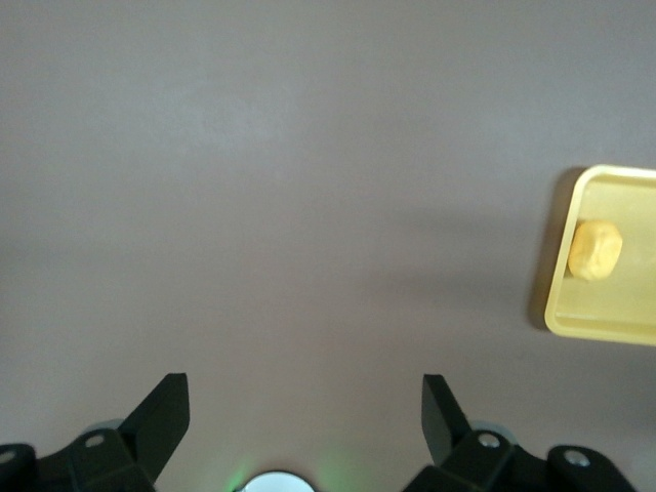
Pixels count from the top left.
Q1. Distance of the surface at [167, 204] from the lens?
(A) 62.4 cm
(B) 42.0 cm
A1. (A) 62.4 cm

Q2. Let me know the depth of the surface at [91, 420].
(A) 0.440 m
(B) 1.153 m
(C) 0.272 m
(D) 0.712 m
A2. (D) 0.712 m

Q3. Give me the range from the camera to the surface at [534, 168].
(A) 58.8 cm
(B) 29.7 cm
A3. (A) 58.8 cm

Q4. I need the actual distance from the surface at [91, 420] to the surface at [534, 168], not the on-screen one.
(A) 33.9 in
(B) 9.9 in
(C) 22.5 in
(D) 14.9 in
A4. (A) 33.9 in

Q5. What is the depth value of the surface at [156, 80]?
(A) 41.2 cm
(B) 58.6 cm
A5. (B) 58.6 cm

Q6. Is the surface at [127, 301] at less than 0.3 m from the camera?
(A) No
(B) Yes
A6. (A) No

